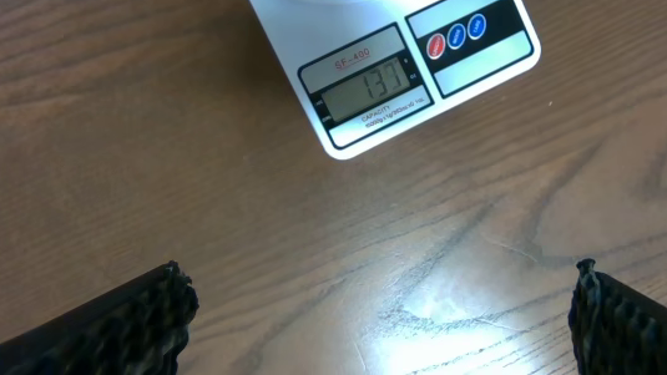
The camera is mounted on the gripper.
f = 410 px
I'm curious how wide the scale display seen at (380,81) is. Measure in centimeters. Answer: That'd be about 1.9 cm.
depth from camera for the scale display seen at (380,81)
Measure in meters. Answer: Close to 0.248 m.
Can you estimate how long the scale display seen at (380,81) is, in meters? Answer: Maybe 0.052 m.
